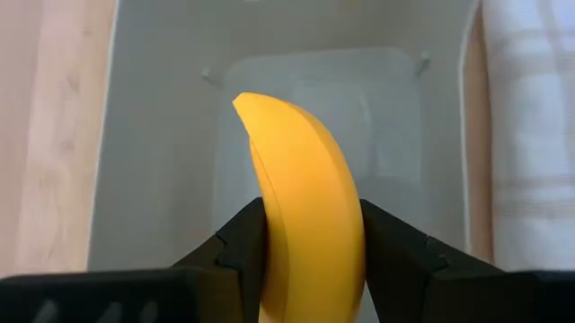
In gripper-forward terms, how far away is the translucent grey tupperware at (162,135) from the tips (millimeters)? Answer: Roughly 39 mm.
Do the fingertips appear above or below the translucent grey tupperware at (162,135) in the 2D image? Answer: In the 2D image, the fingertips are below the translucent grey tupperware at (162,135).
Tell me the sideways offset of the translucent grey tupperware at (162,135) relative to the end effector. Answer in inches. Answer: Looks like 2.8 in left.
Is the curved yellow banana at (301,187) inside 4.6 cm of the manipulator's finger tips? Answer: yes
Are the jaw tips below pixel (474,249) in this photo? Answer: No.
